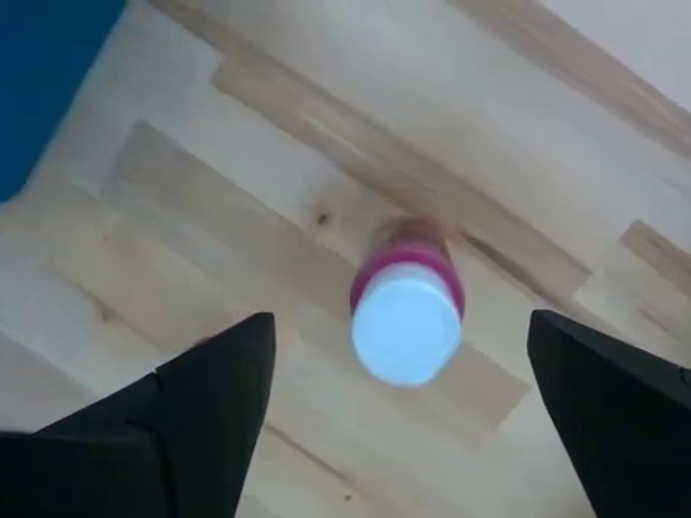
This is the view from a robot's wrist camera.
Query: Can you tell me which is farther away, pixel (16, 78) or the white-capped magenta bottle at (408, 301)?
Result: Pixel (16, 78).
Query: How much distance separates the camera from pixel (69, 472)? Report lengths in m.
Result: 0.044 meters.
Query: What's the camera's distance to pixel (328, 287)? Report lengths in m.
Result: 0.217 meters.
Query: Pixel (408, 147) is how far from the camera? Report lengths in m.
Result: 0.199 meters.
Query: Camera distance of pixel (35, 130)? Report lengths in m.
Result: 0.204 meters.
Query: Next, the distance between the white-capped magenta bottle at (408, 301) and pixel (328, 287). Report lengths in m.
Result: 0.108 meters.
